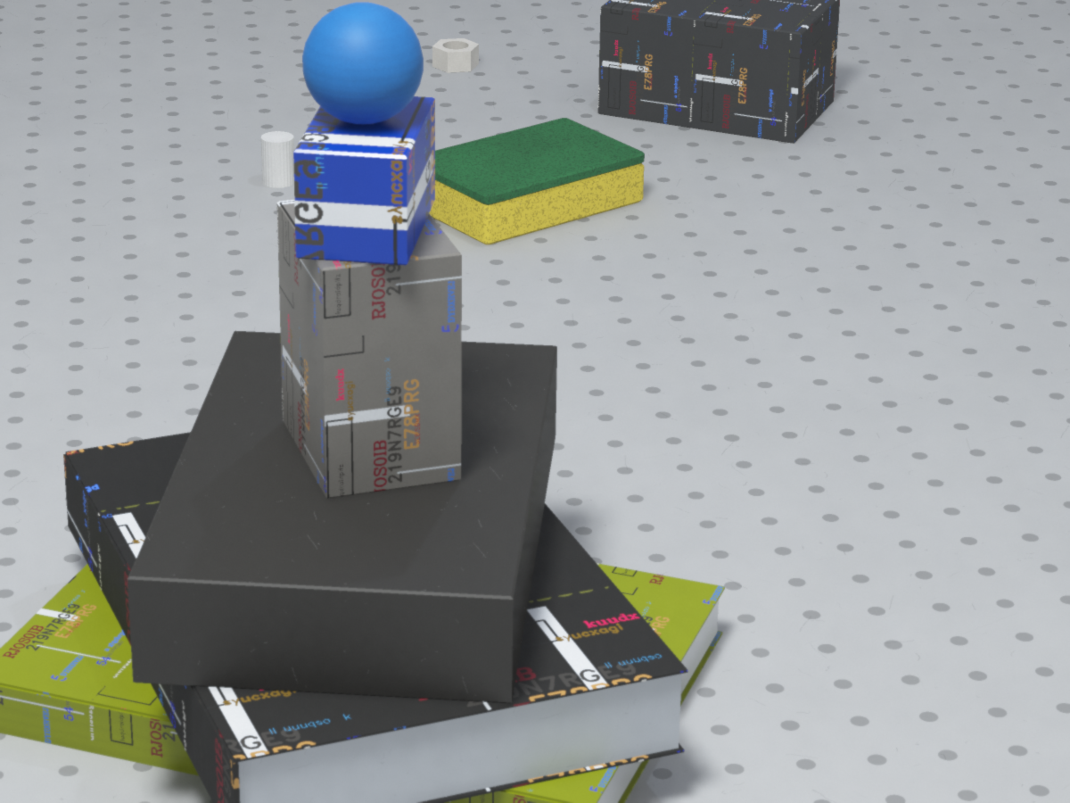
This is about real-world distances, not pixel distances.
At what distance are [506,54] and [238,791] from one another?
91.3cm

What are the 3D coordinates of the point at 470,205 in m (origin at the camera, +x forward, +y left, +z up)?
(1.507, 0.035, 0.105)

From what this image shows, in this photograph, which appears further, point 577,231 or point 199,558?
point 577,231

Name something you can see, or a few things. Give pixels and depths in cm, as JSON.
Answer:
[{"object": "ball", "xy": [362, 62], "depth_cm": 97.5}, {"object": "sponge", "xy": [533, 179], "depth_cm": 151.6}]

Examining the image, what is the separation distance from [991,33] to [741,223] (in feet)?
1.265

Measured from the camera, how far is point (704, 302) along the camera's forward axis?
1445 millimetres

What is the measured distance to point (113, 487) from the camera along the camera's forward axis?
44.39 inches

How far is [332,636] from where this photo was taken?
38.51 inches

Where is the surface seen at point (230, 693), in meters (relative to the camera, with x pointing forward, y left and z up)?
(0.988, 0.107, -0.102)

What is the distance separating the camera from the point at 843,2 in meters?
1.903

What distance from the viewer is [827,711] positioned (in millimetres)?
1090

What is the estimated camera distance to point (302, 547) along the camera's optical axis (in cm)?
99.6

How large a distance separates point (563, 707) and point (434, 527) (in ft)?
0.261

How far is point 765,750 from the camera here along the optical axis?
1.064 m

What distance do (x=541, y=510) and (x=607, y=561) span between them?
0.101 meters

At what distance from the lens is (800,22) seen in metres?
1.643

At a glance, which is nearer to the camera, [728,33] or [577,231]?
[577,231]

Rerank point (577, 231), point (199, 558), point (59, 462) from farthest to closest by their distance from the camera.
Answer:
1. point (577, 231)
2. point (59, 462)
3. point (199, 558)
